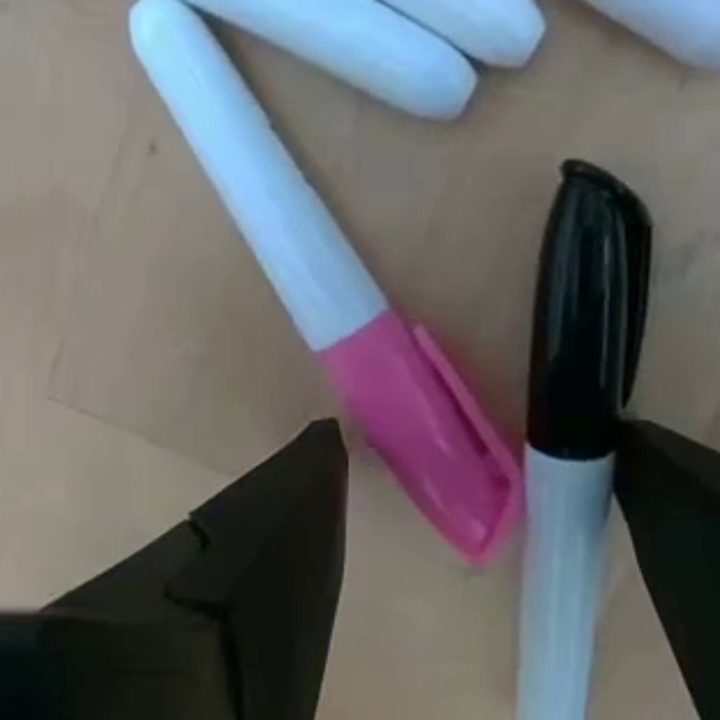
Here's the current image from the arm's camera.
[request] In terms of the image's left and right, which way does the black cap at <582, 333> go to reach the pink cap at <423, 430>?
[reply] left
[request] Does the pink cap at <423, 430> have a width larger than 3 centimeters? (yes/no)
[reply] no
